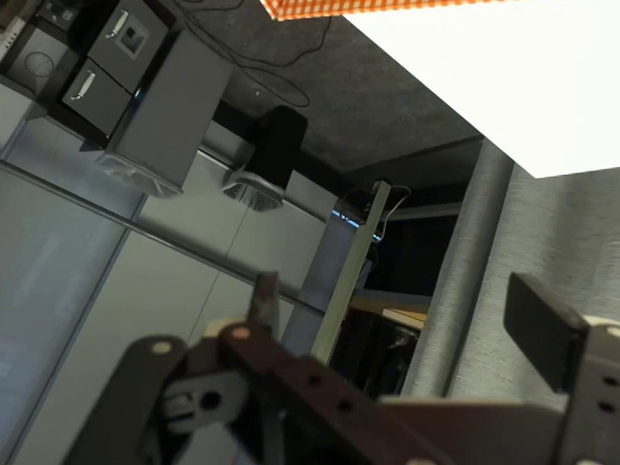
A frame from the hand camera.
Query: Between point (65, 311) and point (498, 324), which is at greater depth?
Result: Point (65, 311)
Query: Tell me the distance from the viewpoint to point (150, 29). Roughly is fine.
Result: 7 ft
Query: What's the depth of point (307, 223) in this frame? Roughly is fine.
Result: 10 ft
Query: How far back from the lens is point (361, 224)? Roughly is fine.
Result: 9 ft
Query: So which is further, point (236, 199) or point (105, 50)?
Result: Point (236, 199)
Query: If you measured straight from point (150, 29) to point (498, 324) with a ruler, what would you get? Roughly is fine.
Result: 7 ft
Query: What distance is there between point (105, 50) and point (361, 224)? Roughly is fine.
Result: 5 ft
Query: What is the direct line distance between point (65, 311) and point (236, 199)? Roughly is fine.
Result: 4 ft
